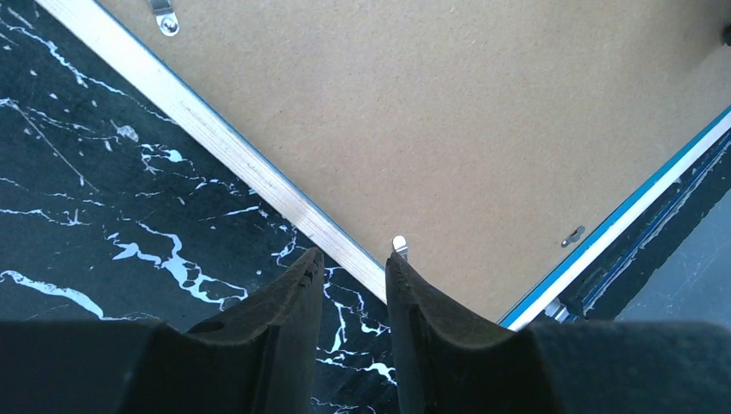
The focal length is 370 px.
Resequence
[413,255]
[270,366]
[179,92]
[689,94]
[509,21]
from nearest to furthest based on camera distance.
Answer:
[270,366], [179,92], [509,21], [413,255], [689,94]

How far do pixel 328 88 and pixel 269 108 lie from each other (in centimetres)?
3.1

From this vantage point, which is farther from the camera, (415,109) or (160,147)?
(415,109)

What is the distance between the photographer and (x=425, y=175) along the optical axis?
0.735 ft

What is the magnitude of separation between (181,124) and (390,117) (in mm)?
104

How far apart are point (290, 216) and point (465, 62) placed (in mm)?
127

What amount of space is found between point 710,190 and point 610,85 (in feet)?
0.69

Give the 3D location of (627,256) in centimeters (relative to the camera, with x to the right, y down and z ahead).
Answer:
(25.0, 4.3, 34.3)

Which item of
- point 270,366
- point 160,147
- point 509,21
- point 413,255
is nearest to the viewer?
point 270,366

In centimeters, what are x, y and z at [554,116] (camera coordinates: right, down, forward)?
(12.6, -6.0, 23.9)

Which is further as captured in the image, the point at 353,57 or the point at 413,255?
the point at 413,255

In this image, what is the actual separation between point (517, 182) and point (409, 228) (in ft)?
0.27

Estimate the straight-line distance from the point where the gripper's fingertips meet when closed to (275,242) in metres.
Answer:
0.09

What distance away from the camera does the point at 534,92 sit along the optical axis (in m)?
0.23

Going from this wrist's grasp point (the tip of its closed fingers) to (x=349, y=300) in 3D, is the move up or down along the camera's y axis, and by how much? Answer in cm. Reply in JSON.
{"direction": "down", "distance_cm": 4.4}

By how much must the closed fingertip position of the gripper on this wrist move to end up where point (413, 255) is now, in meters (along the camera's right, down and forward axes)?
(0.038, 0.012, 0.096)

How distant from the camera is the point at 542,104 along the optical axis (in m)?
0.23

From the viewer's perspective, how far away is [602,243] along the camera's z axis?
0.977 feet

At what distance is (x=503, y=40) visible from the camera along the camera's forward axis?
0.680ft

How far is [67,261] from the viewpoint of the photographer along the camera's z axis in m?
0.18

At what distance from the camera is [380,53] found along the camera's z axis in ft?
0.62

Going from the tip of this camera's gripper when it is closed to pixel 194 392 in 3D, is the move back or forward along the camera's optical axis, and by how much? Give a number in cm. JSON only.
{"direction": "back", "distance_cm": 10.7}

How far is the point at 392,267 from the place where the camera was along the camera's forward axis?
0.405 feet

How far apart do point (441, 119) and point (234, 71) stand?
11.4 centimetres

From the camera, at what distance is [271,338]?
2.58 inches

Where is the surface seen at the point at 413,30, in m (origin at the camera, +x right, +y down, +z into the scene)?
(0.028, -0.092, 0.189)

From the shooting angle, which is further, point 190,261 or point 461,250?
point 461,250
